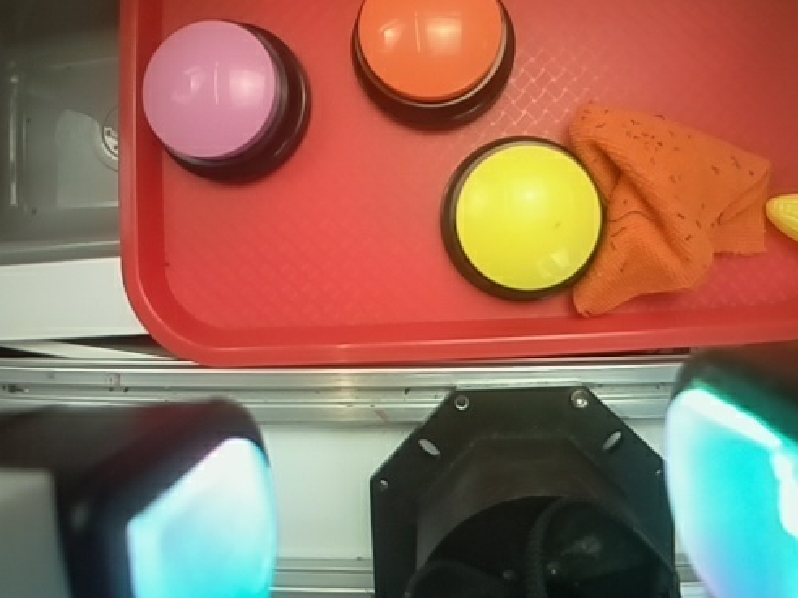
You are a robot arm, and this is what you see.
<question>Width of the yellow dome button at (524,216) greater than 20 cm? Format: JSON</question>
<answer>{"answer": false}</answer>
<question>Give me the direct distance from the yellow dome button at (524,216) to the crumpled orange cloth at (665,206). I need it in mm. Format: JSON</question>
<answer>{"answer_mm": 66}</answer>
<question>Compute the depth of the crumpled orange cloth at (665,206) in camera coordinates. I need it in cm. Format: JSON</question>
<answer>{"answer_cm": 24.9}</answer>
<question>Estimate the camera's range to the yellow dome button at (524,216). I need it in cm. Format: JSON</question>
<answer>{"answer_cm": 25.6}</answer>
